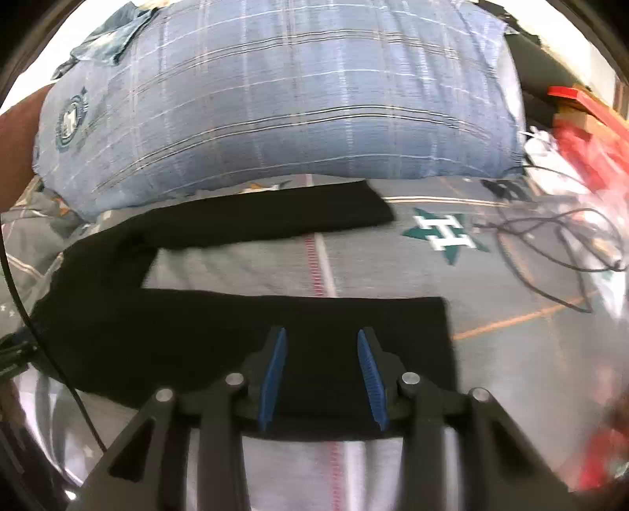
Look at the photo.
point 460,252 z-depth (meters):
0.234
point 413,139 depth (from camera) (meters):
0.358
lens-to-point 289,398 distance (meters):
0.140
